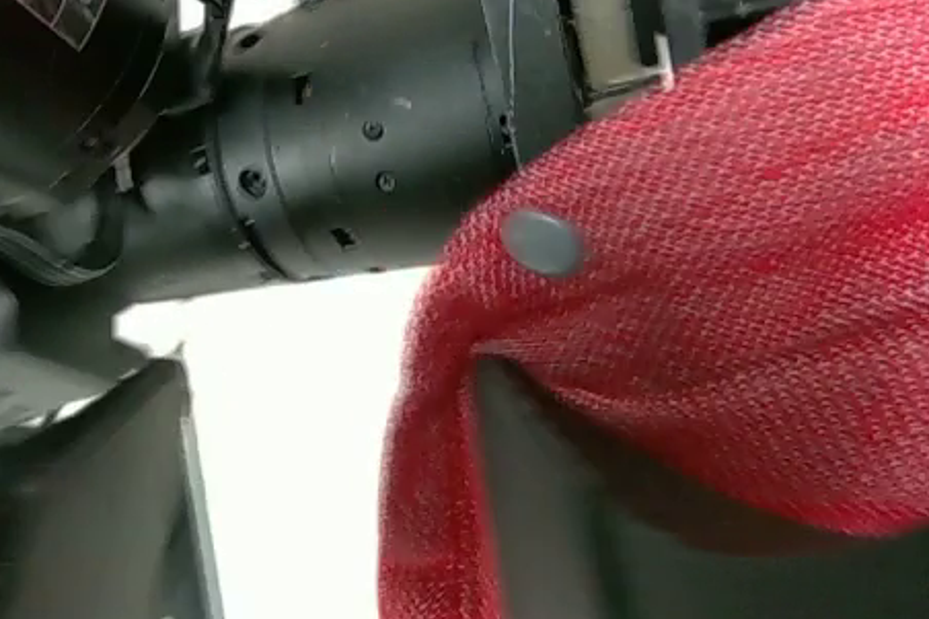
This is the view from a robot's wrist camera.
**Question:** Should the hand be moved left or right to match up with the red cloth at pixel (786,313)?
**Answer:** I'd say right.

